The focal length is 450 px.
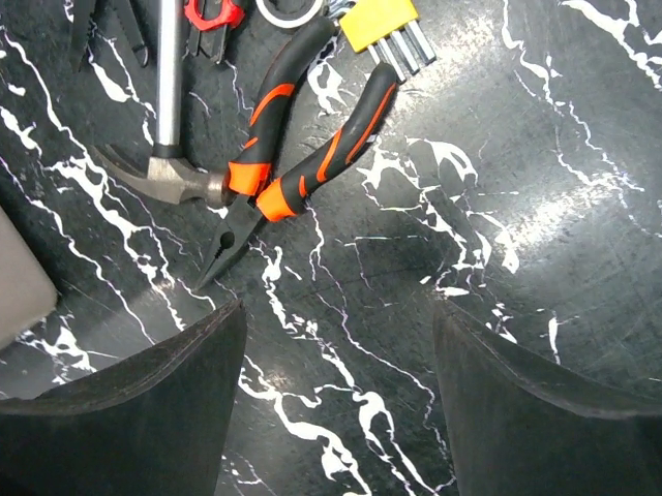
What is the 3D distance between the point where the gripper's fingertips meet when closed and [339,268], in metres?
0.10

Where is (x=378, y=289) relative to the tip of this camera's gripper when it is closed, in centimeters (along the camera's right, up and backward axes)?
(2.4, -0.3, -9.9)

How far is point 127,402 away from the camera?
0.230ft

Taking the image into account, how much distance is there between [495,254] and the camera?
230 mm

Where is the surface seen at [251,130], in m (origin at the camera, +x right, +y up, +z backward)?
(-0.040, 0.059, -0.227)

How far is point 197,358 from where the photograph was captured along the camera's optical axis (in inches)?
3.95

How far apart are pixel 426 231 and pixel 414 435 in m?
0.12

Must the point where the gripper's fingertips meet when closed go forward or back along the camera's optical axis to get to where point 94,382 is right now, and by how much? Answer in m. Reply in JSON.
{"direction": "back", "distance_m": 0.066}

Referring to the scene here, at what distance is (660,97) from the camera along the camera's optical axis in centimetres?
19.7

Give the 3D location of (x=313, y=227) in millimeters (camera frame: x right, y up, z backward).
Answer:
(-9, 11, -249)

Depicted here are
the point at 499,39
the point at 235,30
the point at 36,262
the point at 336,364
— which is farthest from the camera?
the point at 36,262

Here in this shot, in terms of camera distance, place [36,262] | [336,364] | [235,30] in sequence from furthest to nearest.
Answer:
[36,262] → [336,364] → [235,30]

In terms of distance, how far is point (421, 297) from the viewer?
0.800 feet

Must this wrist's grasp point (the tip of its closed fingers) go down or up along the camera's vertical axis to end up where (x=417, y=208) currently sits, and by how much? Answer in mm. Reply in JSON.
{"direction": "up", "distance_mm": 41}

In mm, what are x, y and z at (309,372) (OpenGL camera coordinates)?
(-13, -75, -270)

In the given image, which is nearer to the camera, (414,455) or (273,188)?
(273,188)

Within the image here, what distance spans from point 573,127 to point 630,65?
0.112 ft

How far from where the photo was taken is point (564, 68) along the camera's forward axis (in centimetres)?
20.4

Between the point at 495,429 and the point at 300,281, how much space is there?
17.9 centimetres

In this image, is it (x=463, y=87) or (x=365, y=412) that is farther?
(x=365, y=412)

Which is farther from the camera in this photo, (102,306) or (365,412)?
(102,306)

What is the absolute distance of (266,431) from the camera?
0.941ft

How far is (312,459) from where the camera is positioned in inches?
11.17

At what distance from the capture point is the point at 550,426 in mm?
64

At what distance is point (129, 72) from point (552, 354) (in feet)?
0.92

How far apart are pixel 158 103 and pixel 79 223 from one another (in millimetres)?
102

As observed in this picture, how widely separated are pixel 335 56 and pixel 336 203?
0.244 feet
